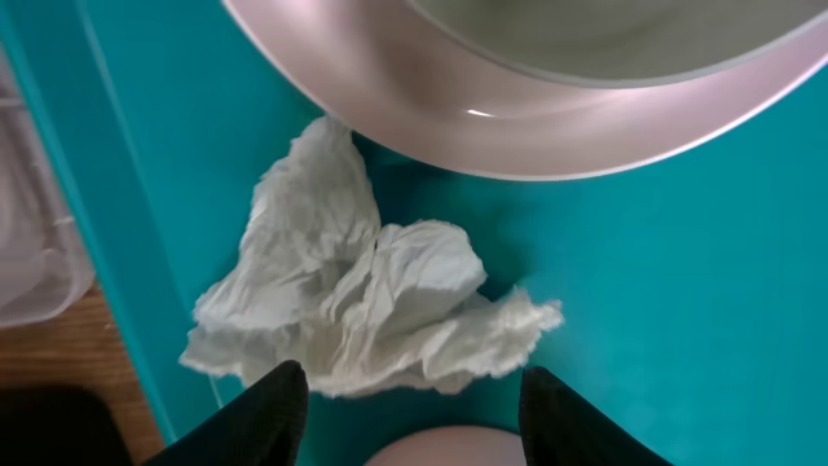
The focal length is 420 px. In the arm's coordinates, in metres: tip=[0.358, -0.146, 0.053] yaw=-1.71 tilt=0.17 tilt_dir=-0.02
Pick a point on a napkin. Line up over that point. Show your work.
Napkin: pixel (346, 297)
Going straight down, the gripper lands at: (415, 312)
Error right in the picture ≈ -0.021 m
Error up in the picture ≈ 0.005 m
Picture right, in the arm's axes = (cos(yaw), sin(yaw)) = (cos(-1.71), sin(-1.71)) = (-0.139, -0.990)
Picture up, in the arm's axes = (-sin(yaw), cos(yaw)) = (0.990, -0.139)
Move = error right × picture right + error up × picture up = -0.021 × (-0.139, -0.990) + 0.005 × (0.990, -0.139) = (0.008, 0.020) m
New position = tip + move = (0.358, -0.146) + (0.008, 0.020) = (0.366, -0.126) m
Distance to move = √(0.008² + 0.020²) = 0.022 m
Lined up before the move (within 0.02 m)? 0.022 ≥ 0.02, so no
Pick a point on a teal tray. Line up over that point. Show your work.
Teal tray: pixel (674, 246)
Going straight down, the gripper lands at: (415, 312)
Error right in the picture ≈ 0.086 m
Error up in the picture ≈ 0.017 m
Picture right, in the arm's axes = (cos(yaw), sin(yaw)) = (cos(-1.71), sin(-1.71)) = (-0.139, -0.990)
Picture up, in the arm's axes = (-sin(yaw), cos(yaw)) = (0.990, -0.139)
Move = error right × picture right + error up × picture up = 0.086 × (-0.139, -0.990) + 0.017 × (0.990, -0.139) = (0.005, -0.088) m
New position = tip + move = (0.358, -0.146) + (0.005, -0.088) = (0.363, -0.234) m
Distance to move = √(0.005² + (-0.088)²) = 0.088 m
Lined up before the move (within 0.02 m)? 0.088 ≥ 0.02, so no
